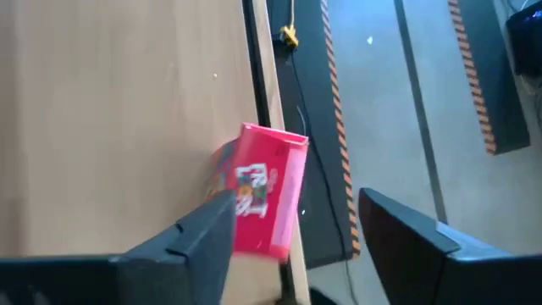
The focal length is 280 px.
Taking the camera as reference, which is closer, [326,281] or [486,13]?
[326,281]

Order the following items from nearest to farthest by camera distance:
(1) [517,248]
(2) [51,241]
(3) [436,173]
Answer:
(2) [51,241]
(3) [436,173]
(1) [517,248]

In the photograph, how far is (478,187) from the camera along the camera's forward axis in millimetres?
1715

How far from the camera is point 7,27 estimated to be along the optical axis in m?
0.224

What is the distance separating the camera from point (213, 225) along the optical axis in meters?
0.073

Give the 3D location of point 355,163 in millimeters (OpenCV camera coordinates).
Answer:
(406, 49, 1409)

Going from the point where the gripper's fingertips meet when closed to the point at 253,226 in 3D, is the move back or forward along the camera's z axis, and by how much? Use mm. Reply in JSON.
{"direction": "forward", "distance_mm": 40}

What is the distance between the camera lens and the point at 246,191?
0.148m

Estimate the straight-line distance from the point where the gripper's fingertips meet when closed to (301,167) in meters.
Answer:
0.056

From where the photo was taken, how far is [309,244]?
3.969ft

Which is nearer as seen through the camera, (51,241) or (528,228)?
(51,241)

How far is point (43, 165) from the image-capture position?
0.716ft

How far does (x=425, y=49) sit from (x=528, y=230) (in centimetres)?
141.7

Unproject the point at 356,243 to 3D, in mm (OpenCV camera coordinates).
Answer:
(388, 433, 1314)

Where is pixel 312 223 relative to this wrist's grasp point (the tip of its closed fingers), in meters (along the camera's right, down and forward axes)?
(0.150, 0.294, 1.117)

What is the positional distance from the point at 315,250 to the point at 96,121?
1.132 m

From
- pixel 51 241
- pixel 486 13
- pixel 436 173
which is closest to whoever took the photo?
pixel 51 241

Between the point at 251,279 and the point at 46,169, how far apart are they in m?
0.199

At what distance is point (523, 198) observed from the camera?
1863mm

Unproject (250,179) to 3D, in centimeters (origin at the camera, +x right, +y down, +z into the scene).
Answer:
(-1.4, 1.4, 15.0)

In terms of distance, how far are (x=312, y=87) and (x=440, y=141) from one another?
906 mm

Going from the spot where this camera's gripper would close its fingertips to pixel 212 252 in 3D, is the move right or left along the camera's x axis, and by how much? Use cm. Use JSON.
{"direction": "left", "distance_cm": 2.7}

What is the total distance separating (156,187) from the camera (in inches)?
9.66

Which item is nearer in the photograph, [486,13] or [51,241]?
[51,241]

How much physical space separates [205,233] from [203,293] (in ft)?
0.049

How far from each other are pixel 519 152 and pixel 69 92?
2542mm

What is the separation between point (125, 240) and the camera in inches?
9.07
